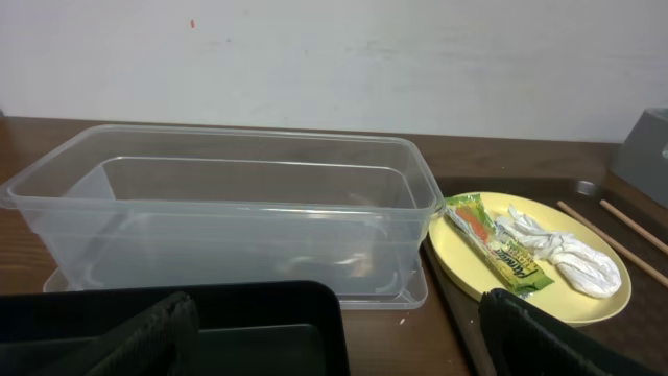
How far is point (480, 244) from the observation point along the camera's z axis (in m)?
0.348

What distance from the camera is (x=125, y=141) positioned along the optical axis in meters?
0.337

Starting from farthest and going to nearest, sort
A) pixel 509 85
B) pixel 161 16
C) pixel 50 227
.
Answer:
1. pixel 509 85
2. pixel 161 16
3. pixel 50 227

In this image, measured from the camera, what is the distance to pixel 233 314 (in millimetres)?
261

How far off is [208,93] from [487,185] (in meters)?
0.464

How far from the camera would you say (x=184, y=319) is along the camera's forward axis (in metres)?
0.088

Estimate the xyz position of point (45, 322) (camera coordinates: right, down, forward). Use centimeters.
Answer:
(-21.1, 9.6, 24.3)

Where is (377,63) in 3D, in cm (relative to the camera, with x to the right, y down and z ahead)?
(6.6, -20.4, 55.0)

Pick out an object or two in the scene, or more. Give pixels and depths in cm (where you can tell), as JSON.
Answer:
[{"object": "clear tub", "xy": [225, 204]}, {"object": "plate", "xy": [467, 260], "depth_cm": 33.9}, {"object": "wrapper", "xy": [496, 245], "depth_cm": 35.5}, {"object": "black tray", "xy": [282, 324], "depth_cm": 26.9}]

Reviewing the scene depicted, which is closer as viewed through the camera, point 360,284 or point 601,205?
point 360,284

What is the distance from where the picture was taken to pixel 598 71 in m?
0.563

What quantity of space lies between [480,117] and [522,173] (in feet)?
0.458

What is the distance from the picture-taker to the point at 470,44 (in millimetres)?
537

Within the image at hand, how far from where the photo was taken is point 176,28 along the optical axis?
0.518 m

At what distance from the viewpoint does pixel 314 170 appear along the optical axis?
1.187 ft

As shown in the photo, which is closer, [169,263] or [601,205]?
[169,263]

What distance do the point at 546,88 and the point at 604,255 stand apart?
0.366 m

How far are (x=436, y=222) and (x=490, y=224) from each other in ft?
0.203
